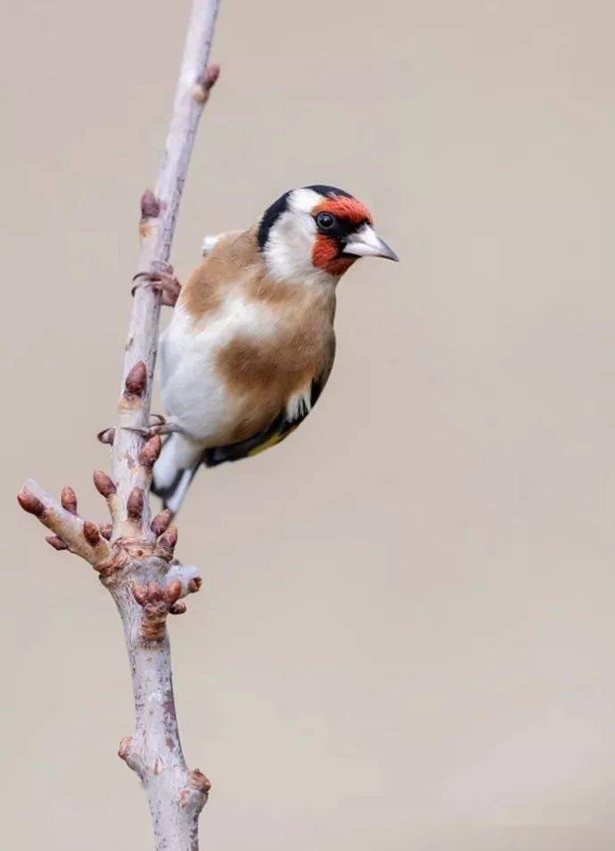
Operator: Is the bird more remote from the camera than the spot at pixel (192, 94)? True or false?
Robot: true
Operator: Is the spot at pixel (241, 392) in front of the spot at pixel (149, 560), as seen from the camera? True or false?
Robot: false
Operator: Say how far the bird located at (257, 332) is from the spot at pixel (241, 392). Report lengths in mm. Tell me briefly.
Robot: The distance from the bird located at (257, 332) to the spot at pixel (241, 392) is 14mm.
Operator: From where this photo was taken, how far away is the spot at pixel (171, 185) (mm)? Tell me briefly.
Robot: The spot at pixel (171, 185) is at a depth of 337mm.
